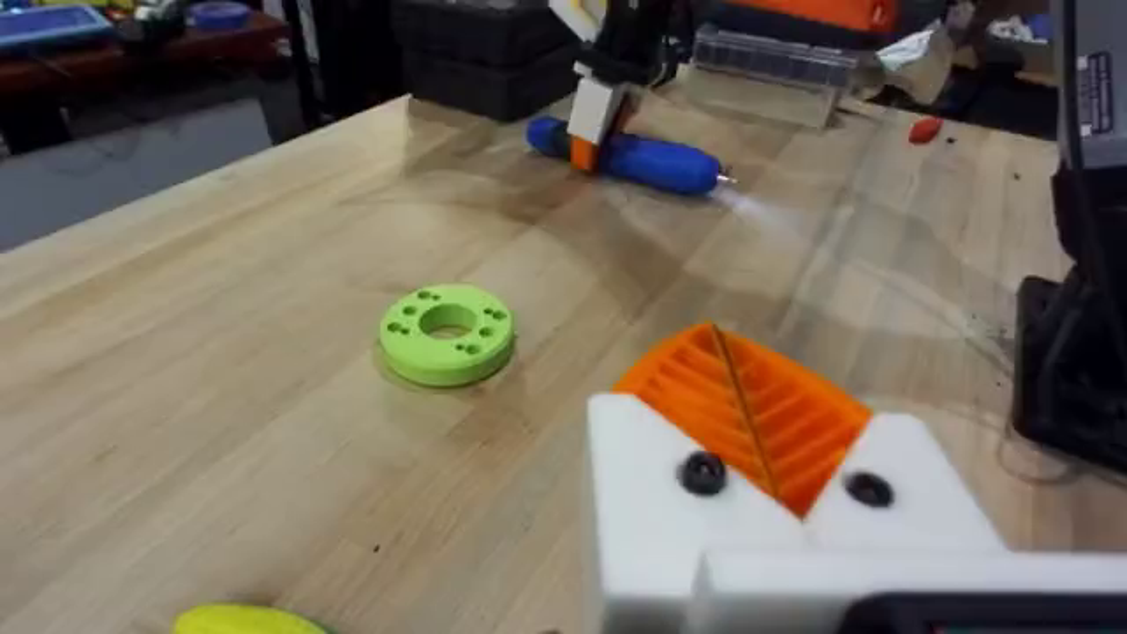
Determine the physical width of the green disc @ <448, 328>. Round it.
About 9 cm
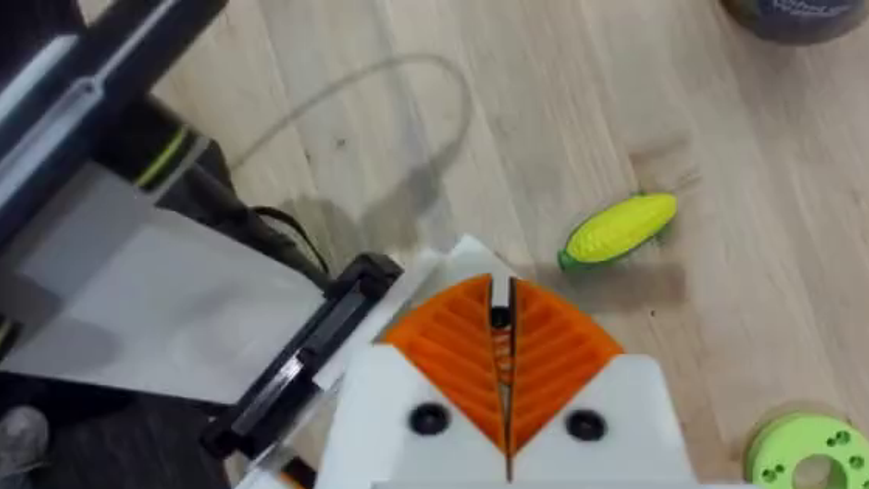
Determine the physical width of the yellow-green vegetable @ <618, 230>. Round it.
About 3 cm
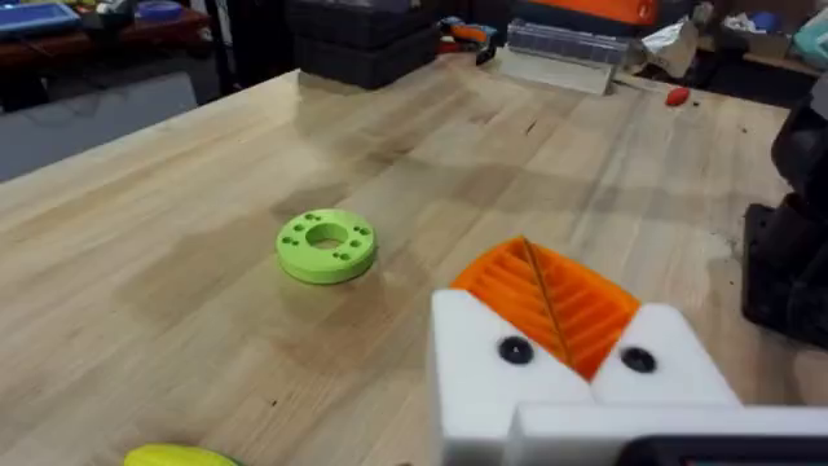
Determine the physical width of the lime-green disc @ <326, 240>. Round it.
About 9 cm
